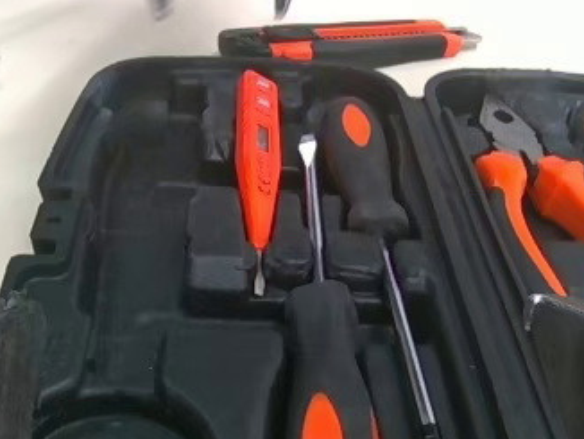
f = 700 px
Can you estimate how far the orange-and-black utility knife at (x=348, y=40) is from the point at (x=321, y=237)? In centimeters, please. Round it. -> approx. 18 cm
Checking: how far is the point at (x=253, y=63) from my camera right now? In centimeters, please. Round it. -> approx. 33 cm
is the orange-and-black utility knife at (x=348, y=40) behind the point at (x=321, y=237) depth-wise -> yes
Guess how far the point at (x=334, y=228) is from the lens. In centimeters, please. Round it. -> approx. 26 cm
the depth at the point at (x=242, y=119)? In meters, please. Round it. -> approx. 0.30 m
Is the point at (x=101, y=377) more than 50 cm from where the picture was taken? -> no
